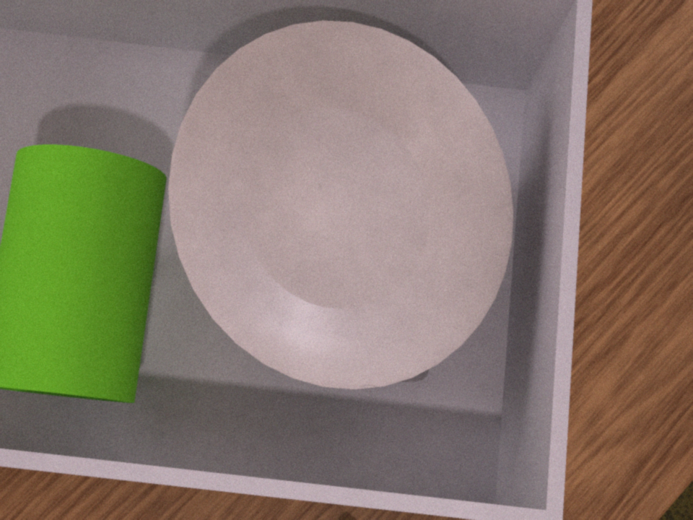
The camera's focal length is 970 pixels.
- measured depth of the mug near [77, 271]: 444 mm
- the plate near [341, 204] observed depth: 463 mm
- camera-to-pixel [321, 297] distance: 454 mm
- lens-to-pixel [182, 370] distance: 544 mm
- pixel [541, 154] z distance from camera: 521 mm
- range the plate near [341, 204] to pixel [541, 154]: 125 mm
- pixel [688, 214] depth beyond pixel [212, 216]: 150 mm
